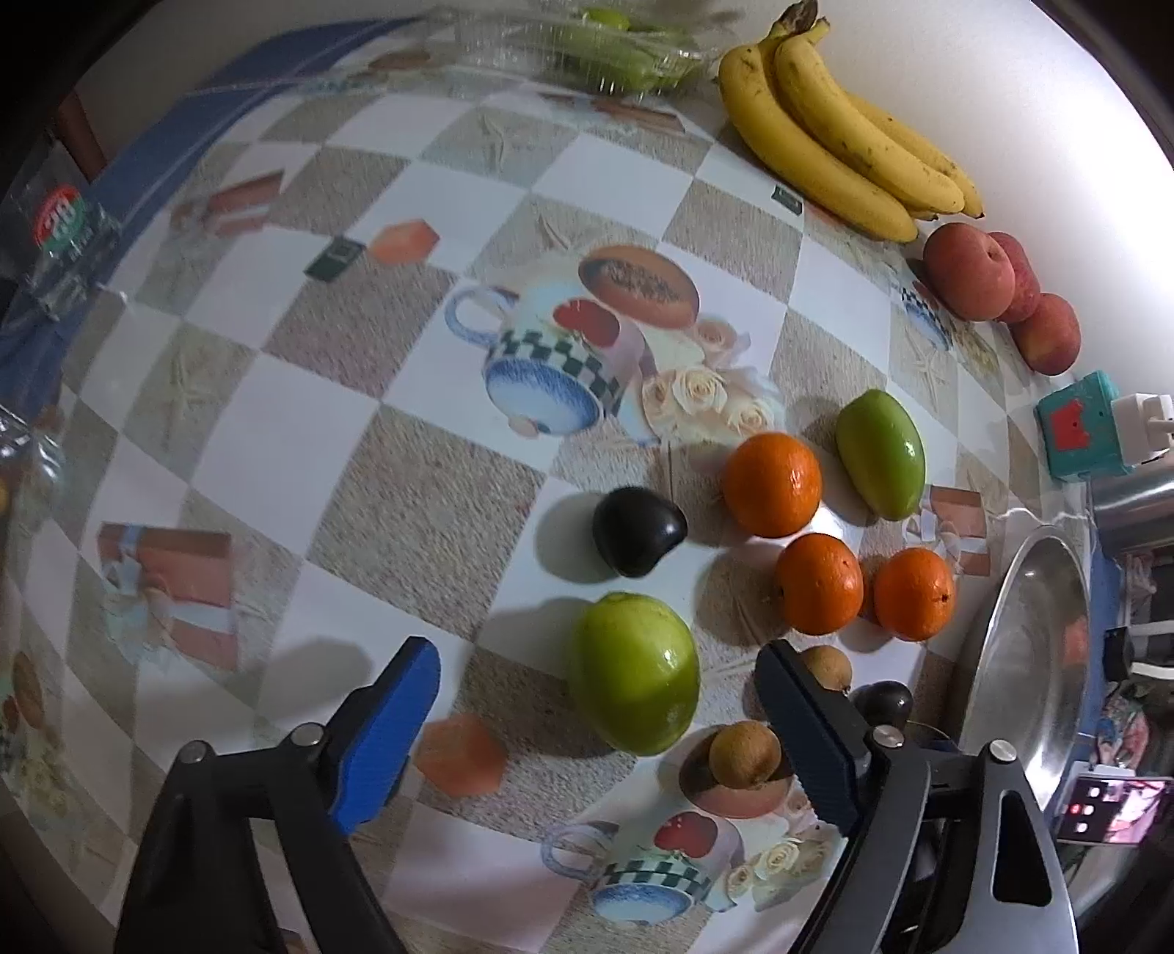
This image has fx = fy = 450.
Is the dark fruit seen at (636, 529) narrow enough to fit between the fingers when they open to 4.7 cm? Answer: yes
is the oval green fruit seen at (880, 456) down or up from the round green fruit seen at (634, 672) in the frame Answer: up
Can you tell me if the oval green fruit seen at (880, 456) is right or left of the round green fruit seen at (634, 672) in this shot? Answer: right
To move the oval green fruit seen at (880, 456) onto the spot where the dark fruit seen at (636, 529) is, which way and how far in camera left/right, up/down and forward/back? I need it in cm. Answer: 9.9 cm to the left / 2.7 cm down / 1.6 cm back
